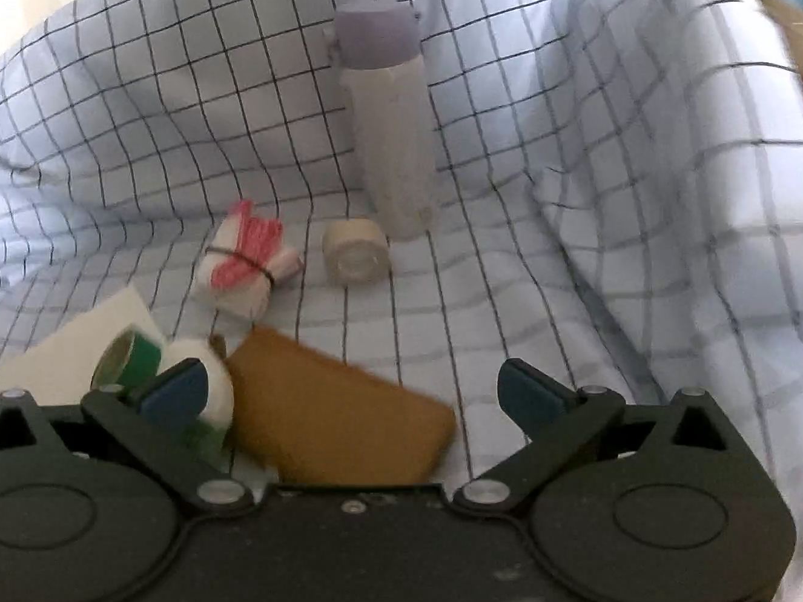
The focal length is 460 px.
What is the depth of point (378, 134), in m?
0.315
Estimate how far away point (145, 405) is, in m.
0.088
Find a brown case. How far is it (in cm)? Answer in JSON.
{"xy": [340, 423], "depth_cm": 22.8}
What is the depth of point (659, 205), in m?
0.232
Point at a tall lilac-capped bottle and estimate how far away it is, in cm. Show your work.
Position in the image: (388, 120)
Edges: (351, 126), (432, 114)
Apparent span = √((432 − 351)² + (126 − 114)²) = 82 px
Physical span ≈ 5.9 cm
Distance = focal length × physical span / apparent span = 460 × 5.9 / 82 = 33.1 cm
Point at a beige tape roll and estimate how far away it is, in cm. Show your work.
Position in the image: (355, 253)
Edges: (351, 219), (360, 285)
Apparent span = √((360 − 351)² + (285 − 219)²) = 67 px
Physical span ≈ 4.9 cm
Distance = focal length × physical span / apparent span = 460 × 4.9 / 67 = 33.6 cm
